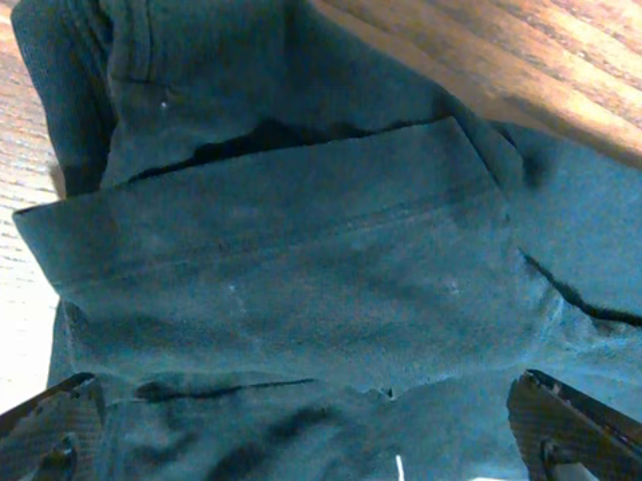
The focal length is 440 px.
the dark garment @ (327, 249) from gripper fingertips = 62 mm
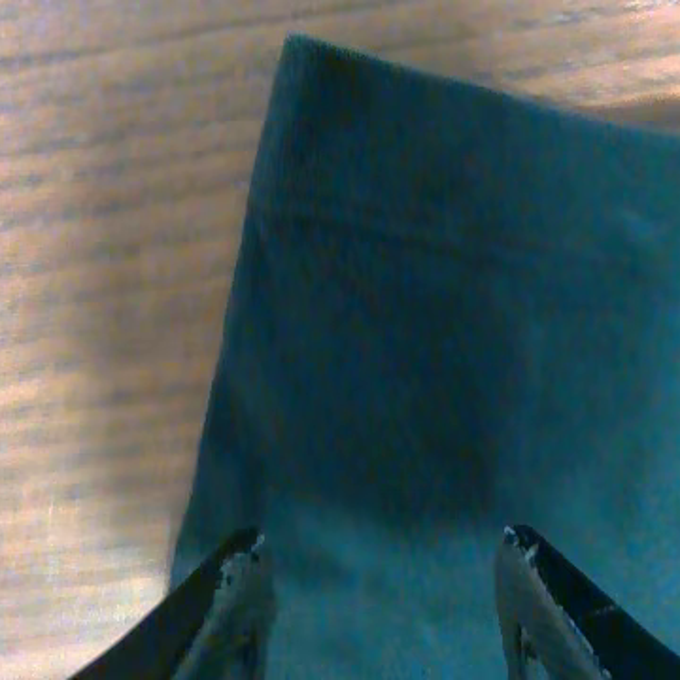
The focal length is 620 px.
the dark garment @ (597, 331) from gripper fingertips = 52 mm
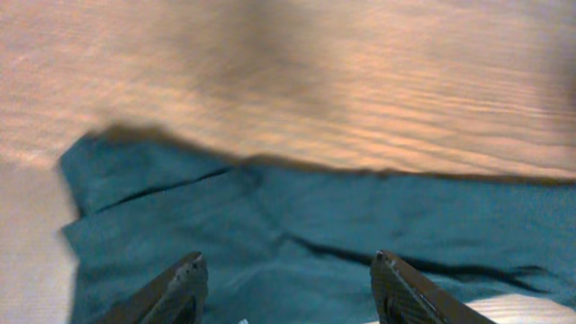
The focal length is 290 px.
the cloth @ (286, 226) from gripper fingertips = 167 mm
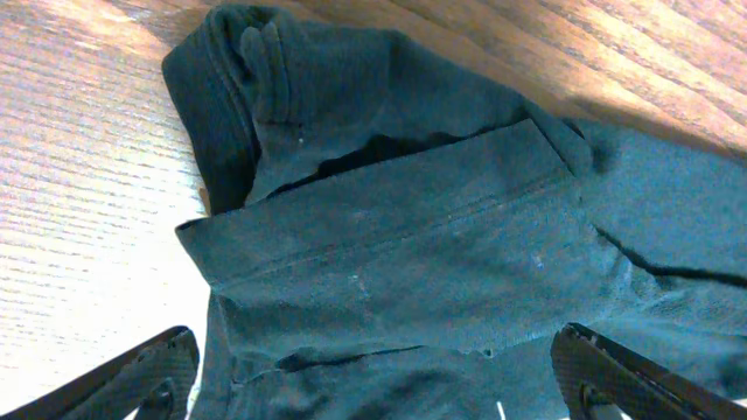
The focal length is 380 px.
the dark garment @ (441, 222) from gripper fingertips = 50 mm
